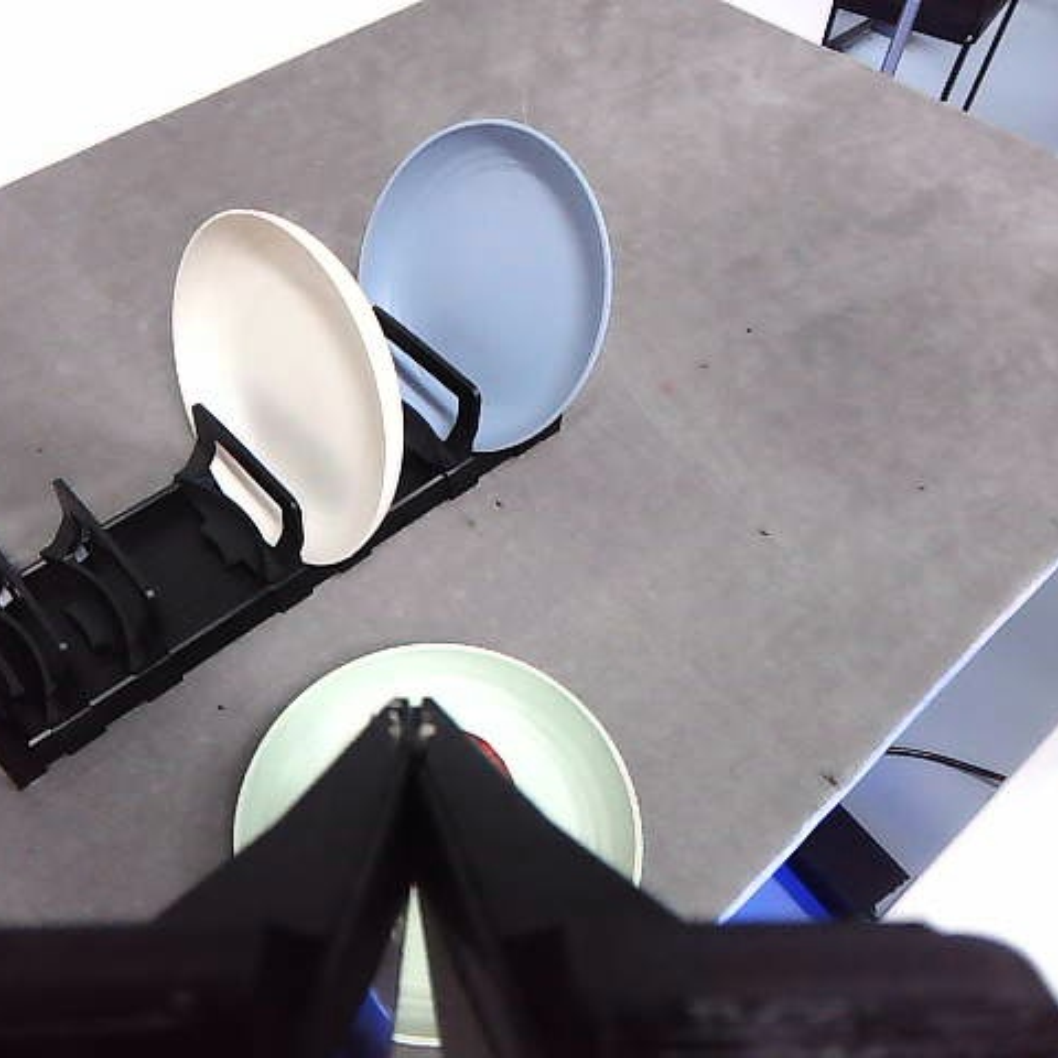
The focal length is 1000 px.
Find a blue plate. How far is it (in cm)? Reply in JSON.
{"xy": [486, 252], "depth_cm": 63.1}
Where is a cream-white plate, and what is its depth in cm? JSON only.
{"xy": [278, 342], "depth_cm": 57.6}
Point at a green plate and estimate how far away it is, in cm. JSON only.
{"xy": [558, 750], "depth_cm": 53.4}
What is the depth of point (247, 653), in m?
0.583
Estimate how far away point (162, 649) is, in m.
0.559
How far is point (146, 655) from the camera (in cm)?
55.8
